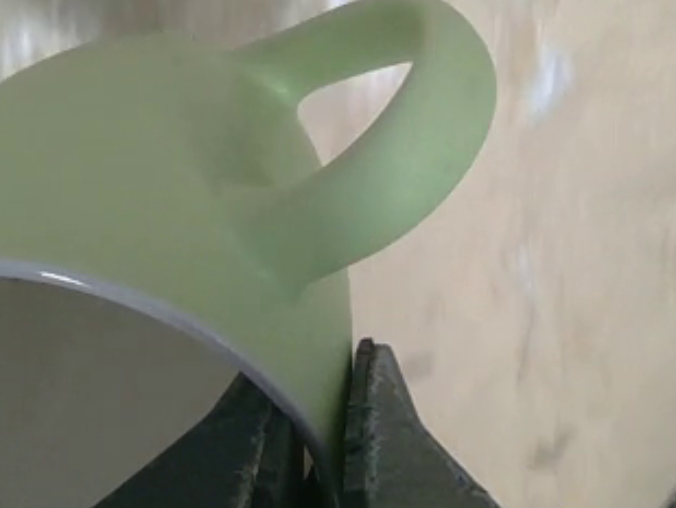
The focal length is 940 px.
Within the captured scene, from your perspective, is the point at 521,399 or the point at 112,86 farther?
the point at 521,399

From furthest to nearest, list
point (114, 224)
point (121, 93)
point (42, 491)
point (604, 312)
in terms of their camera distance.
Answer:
point (604, 312)
point (42, 491)
point (121, 93)
point (114, 224)

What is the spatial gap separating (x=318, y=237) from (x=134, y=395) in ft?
0.21

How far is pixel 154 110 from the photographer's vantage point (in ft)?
0.42

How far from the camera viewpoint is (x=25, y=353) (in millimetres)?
161

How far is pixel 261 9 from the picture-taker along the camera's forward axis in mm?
242

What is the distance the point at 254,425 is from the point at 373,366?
0.082 ft

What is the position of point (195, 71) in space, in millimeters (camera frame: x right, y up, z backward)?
(-22, 29, -147)

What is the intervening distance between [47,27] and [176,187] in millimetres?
139

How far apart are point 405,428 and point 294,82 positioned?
8.2cm

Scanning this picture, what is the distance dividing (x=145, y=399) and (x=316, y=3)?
12.3 centimetres

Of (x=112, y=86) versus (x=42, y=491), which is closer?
(x=112, y=86)

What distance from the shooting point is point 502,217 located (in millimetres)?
296

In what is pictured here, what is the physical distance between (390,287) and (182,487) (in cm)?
21.8

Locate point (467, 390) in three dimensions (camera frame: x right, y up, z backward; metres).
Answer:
(0.046, -0.048, -0.338)

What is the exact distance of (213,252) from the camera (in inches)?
4.32

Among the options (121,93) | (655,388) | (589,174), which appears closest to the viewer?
(121,93)

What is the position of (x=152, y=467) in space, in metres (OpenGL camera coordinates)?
(-0.018, -0.021, -0.093)

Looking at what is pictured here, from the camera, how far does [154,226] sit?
0.11 m

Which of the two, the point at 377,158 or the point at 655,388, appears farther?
the point at 655,388

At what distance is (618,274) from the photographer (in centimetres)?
31.9

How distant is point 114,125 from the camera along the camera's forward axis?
4.80 inches

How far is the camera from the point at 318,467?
0.11m
